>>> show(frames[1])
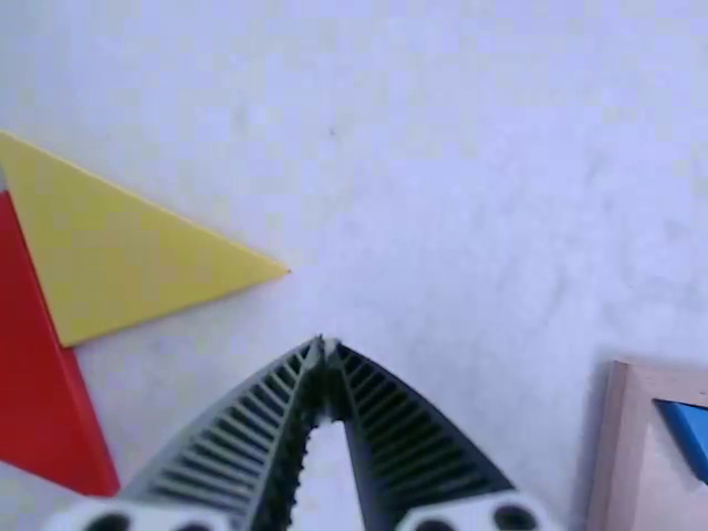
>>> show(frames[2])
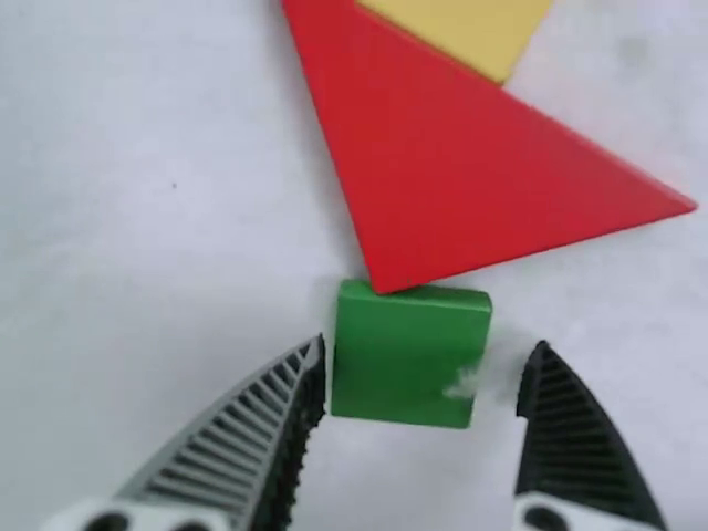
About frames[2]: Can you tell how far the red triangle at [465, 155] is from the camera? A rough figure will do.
10cm
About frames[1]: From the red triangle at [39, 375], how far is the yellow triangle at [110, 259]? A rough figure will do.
4cm
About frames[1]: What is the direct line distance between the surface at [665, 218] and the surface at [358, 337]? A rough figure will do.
10cm
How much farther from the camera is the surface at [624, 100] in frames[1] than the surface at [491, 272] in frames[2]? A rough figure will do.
4cm
